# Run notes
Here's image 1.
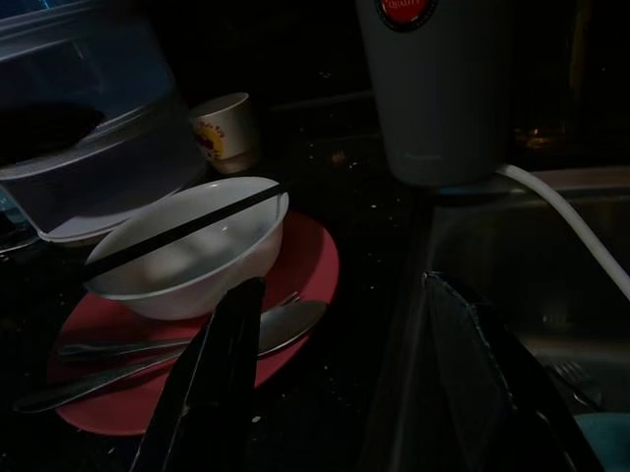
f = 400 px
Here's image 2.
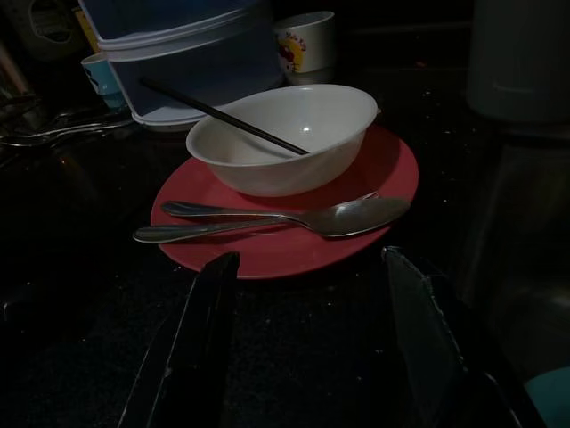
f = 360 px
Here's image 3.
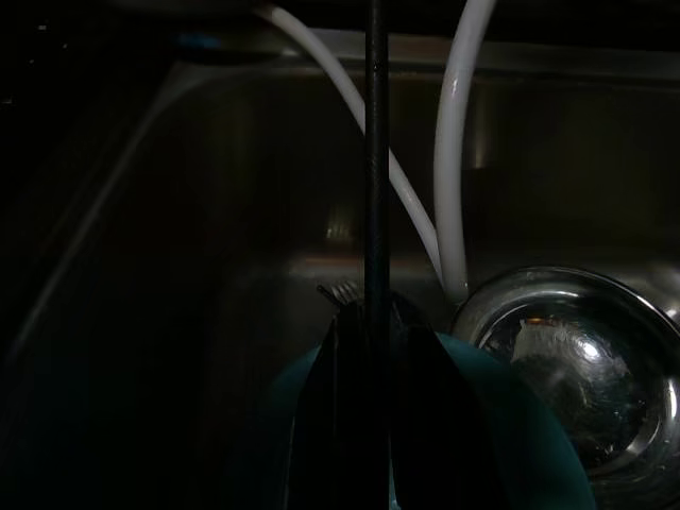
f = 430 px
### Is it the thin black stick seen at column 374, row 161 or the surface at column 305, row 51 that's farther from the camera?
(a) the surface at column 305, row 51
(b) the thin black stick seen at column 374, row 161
a

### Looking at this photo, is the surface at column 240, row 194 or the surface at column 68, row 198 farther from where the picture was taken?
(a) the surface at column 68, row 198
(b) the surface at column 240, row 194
b

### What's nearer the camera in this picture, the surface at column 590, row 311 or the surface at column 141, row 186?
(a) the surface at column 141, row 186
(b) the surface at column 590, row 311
a

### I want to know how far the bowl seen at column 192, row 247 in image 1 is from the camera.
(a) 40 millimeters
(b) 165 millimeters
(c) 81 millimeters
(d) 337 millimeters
d

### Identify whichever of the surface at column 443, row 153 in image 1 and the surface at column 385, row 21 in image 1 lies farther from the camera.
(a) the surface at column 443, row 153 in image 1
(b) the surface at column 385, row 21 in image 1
a

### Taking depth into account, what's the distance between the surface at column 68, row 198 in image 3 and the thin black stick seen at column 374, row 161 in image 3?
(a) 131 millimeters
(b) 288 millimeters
a

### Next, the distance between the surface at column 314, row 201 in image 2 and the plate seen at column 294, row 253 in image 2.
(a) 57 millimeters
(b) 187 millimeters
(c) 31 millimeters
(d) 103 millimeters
a

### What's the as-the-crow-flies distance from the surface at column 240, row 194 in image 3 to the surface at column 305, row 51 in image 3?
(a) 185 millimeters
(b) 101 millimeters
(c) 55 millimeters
b

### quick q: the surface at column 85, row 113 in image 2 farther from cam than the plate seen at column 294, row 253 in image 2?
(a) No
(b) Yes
b

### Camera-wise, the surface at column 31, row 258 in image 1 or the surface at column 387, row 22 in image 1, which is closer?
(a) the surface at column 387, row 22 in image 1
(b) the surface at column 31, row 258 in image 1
a

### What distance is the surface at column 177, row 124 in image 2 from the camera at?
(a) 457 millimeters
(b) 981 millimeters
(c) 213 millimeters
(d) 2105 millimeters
a

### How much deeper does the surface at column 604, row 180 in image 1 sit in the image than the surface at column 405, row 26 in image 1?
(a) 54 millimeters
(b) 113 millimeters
a

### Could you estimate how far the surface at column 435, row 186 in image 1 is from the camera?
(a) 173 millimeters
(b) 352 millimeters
b

